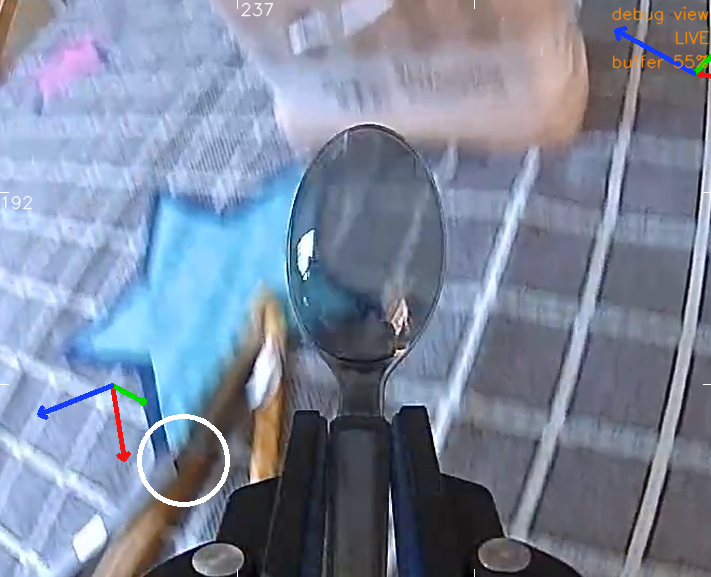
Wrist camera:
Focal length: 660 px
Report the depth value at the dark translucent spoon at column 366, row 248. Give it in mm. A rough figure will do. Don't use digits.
one hundred thirty millimetres
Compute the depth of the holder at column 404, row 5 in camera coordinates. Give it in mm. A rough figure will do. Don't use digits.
two hundred forty millimetres
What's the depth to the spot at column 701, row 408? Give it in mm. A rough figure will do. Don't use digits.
two hundred one millimetres
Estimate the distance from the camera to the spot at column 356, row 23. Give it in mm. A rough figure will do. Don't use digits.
two hundred fifty-five millimetres
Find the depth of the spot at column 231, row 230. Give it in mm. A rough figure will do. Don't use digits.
three hundred twenty-seven millimetres
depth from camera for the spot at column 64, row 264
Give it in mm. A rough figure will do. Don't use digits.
three hundred sixty-six millimetres
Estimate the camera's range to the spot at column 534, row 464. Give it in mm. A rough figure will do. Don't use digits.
two hundred thirteen millimetres
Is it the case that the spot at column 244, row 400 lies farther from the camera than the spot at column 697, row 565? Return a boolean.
true
